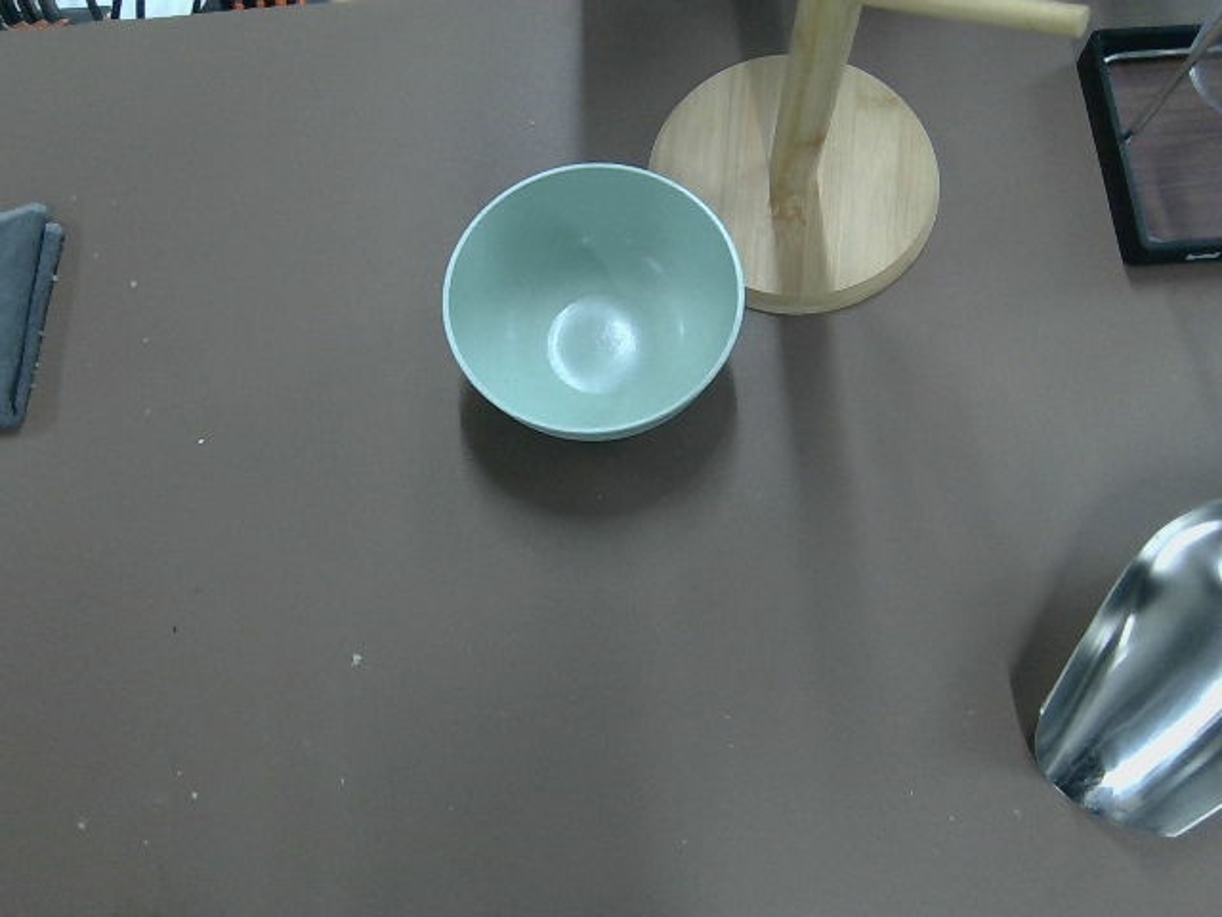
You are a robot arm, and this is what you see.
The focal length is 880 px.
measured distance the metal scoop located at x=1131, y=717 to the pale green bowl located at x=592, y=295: 11.8 in
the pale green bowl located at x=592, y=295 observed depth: 17.3 in
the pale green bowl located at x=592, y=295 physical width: 5.2 in
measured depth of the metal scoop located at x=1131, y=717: 14.1 in
